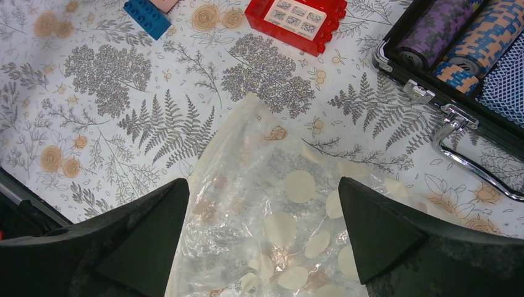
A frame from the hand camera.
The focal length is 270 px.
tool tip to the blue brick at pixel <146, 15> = 33.3 centimetres
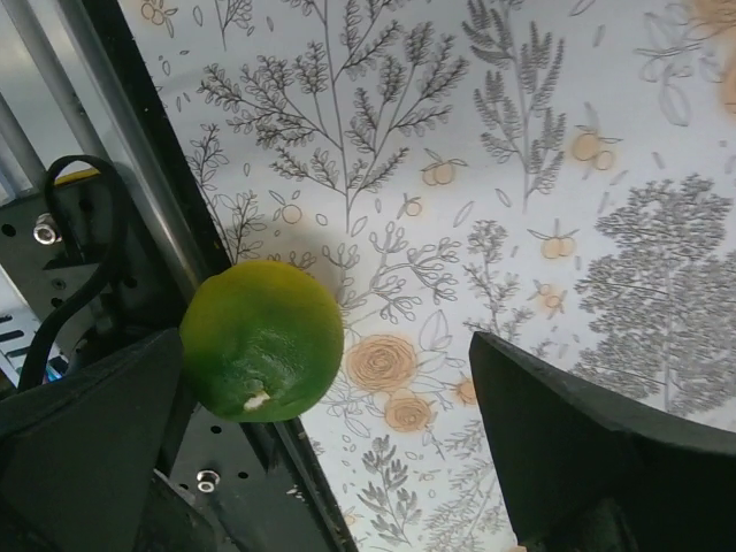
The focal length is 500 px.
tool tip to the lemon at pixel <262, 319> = 3.7 centimetres
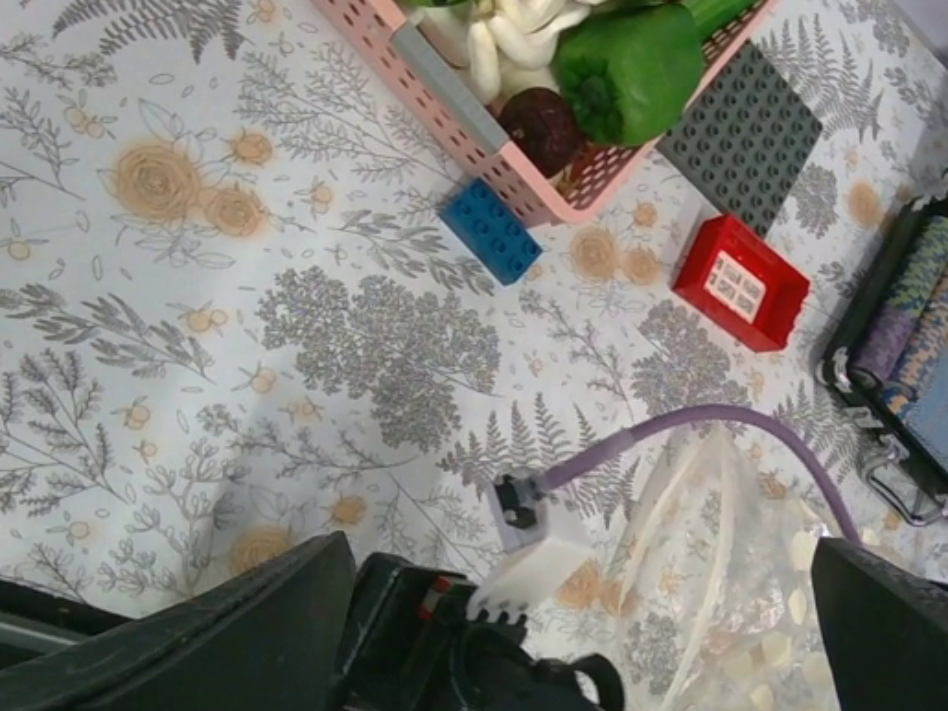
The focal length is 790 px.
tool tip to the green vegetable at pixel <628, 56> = 38.7 centimetres
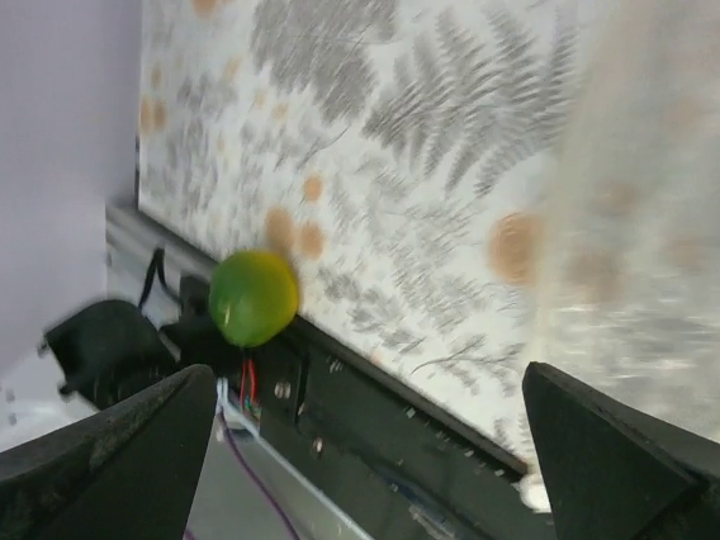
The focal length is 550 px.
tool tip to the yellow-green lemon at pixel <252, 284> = 28.1 centimetres
